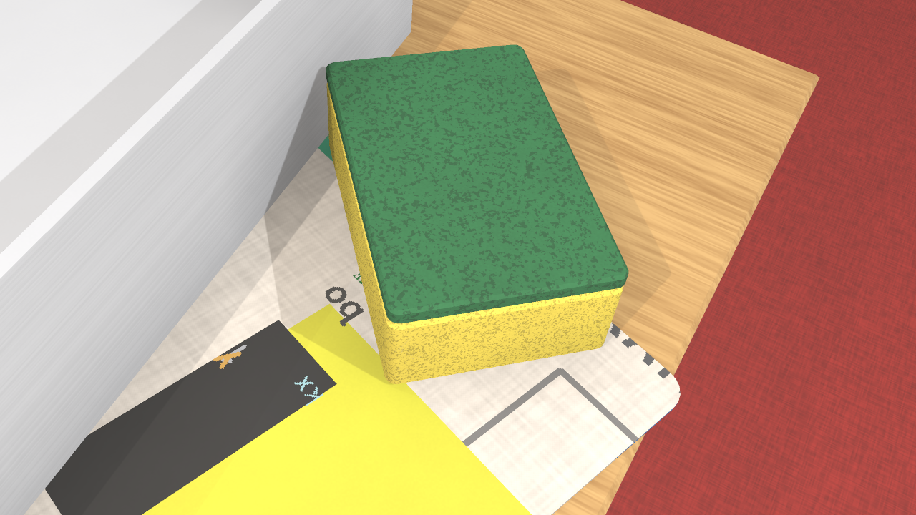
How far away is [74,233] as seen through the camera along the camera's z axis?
0.219 metres

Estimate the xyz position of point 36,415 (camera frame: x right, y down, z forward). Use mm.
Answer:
(-108, 40, 231)

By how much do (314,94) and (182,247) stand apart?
0.080 m

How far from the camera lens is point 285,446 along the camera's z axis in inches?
10.28

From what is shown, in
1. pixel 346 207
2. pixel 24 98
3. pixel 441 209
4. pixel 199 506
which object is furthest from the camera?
pixel 24 98

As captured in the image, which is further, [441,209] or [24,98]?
[24,98]

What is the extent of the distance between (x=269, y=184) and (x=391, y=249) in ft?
0.237

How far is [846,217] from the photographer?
1505 millimetres

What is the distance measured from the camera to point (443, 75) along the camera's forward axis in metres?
0.313

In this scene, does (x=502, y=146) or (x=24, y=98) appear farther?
(x=24, y=98)

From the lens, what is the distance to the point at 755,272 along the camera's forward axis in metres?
1.411

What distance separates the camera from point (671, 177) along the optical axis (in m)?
0.347

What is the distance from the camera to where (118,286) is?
9.67 inches

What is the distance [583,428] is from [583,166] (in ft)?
0.375

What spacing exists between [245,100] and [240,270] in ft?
0.192

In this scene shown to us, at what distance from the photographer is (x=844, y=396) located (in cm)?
127.6

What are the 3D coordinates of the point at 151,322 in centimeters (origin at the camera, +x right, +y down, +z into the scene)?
(-9.1, 1.9, 27.0)

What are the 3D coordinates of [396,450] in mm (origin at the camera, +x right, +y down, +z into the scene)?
(-18, 56, 263)

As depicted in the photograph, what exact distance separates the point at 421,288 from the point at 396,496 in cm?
5.9

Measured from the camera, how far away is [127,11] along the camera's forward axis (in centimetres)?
38.0

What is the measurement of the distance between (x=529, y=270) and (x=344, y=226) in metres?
0.084

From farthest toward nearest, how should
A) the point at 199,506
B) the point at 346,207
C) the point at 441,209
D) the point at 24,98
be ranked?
the point at 24,98, the point at 346,207, the point at 441,209, the point at 199,506
